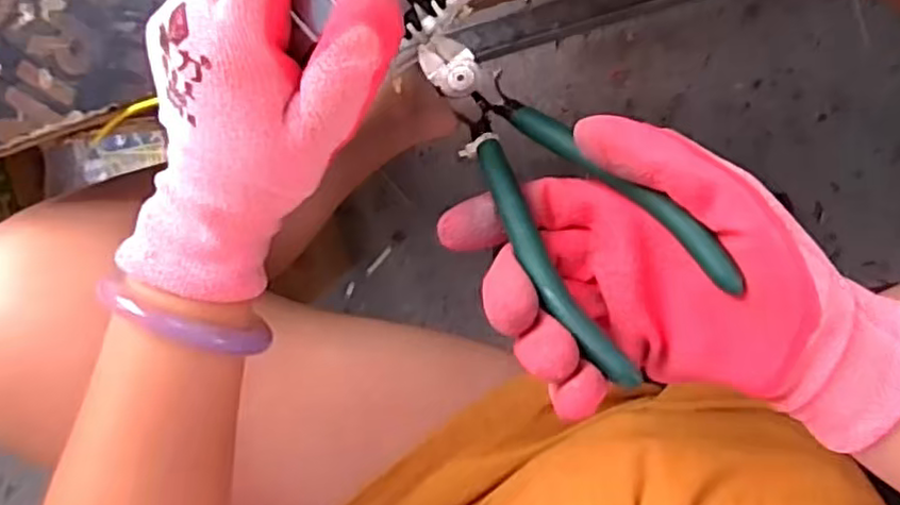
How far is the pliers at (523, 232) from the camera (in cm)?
26.2
